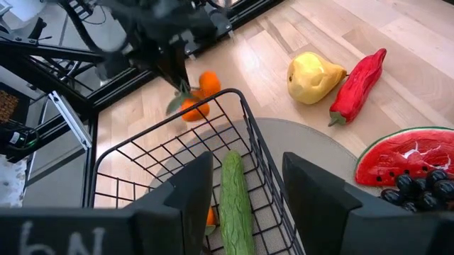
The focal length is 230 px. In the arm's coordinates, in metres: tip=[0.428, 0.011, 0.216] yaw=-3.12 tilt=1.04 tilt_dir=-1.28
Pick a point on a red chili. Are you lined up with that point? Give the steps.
Red chili: pixel (345, 107)
Spot straight below the gripper: (309, 240)
Gap right in the picture ≈ 0.089 m
Gap up in the picture ≈ 0.160 m
Picture right, in the arm's axes = (cos(yaw), sin(yaw)) = (cos(-3.12), sin(-3.12)) = (-1.000, -0.022)
Picture up, in the arm's axes = (-sin(yaw), cos(yaw)) = (0.022, -1.000)
Move = gap right × picture right + gap up × picture up = 0.089 × (-1.000, -0.022) + 0.160 × (0.022, -1.000) = (-0.085, -0.162) m
Goal = tip + move = (0.428, 0.011) + (-0.085, -0.162) = (0.343, -0.151) m
Distance to move = √((-0.085)² + (-0.162)²) = 0.183 m
Lined up (within 0.02 m)? 0.183 ≥ 0.02, so no
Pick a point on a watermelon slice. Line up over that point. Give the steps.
Watermelon slice: pixel (413, 151)
Spot straight below the gripper: (309, 240)
Gap right in the picture ≈ 0.138 m
Gap up in the picture ≈ 0.079 m
Picture right, in the arm's axes = (cos(yaw), sin(yaw)) = (cos(-3.12), sin(-3.12)) = (-1.000, -0.022)
Picture up, in the arm's axes = (-sin(yaw), cos(yaw)) = (0.022, -1.000)
Move = gap right × picture right + gap up × picture up = 0.138 × (-1.000, -0.022) + 0.079 × (0.022, -1.000) = (-0.136, -0.082) m
Goal = tip + move = (0.428, 0.011) + (-0.136, -0.082) = (0.292, -0.071) m
Distance to move = √((-0.136)² + (-0.082)²) = 0.159 m
Lined up to begin with (within 0.02 m)? 0.159 ≥ 0.02, so no
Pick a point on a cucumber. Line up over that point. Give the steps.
Cucumber: pixel (235, 213)
Spot straight below the gripper: (309, 240)
Gap right in the picture ≈ -0.080 m
Gap up in the picture ≈ 0.033 m
Picture right, in the arm's axes = (cos(yaw), sin(yaw)) = (cos(-3.12), sin(-3.12)) = (-1.000, -0.022)
Picture up, in the arm's axes = (-sin(yaw), cos(yaw)) = (0.022, -1.000)
Move = gap right × picture right + gap up × picture up = -0.080 × (-1.000, -0.022) + 0.033 × (0.022, -1.000) = (0.081, -0.031) m
Goal = tip + move = (0.428, 0.011) + (0.081, -0.031) = (0.509, -0.020) m
Distance to move = √(0.081² + (-0.031)²) = 0.087 m
Lined up to begin with (within 0.02 m)? 0.087 ≥ 0.02, so no
